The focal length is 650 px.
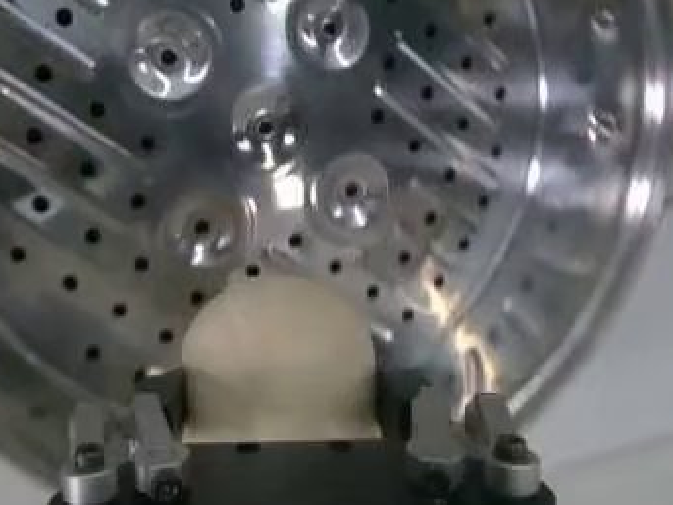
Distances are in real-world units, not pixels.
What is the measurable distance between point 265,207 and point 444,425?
144 millimetres

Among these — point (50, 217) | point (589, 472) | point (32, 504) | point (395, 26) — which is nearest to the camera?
point (50, 217)

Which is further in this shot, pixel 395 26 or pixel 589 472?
pixel 589 472

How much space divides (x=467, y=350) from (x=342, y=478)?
0.170 meters

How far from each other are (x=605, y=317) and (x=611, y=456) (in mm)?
425

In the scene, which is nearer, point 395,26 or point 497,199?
point 395,26

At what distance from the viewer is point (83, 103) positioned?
253mm

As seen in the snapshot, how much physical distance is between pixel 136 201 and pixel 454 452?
175 millimetres

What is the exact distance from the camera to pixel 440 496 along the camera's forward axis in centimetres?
15.6

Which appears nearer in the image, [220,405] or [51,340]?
[220,405]

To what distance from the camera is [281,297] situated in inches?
9.19

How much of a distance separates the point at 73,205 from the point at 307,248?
0.107 metres

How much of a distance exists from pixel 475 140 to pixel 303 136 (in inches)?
3.57

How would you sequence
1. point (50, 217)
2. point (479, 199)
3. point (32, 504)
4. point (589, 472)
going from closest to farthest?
point (50, 217) < point (479, 199) < point (32, 504) < point (589, 472)

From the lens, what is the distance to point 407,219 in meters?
0.323

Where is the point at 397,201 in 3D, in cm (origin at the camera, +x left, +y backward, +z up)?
(-2.8, -31.8, 2.5)

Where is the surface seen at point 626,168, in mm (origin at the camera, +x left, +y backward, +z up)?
(-118, -279, 35)

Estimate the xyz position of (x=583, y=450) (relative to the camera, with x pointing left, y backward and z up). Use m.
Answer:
(-0.226, -0.624, -0.183)

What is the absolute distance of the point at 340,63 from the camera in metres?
0.291

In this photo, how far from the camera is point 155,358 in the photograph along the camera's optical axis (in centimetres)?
28.7

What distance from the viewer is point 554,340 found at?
0.285 metres

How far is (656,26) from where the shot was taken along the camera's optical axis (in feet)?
0.860

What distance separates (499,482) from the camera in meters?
0.160
